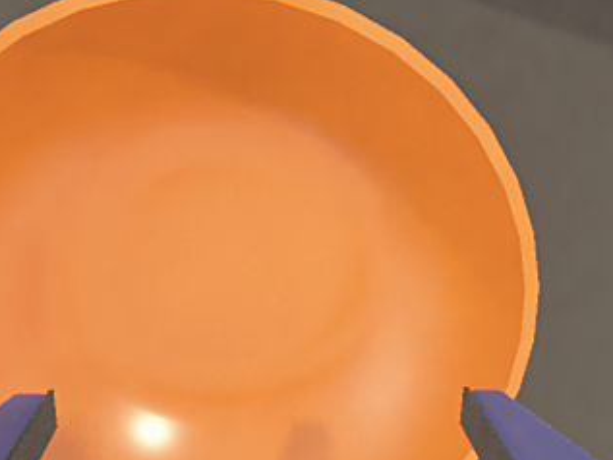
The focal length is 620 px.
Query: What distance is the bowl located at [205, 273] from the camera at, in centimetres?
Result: 18 centimetres
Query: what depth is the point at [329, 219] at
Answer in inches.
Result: 7 inches
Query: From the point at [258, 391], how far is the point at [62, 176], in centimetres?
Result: 9 centimetres
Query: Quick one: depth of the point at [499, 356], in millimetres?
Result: 153 millimetres
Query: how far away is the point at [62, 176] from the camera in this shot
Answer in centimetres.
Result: 16 centimetres
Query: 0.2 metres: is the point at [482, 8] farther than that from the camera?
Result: No
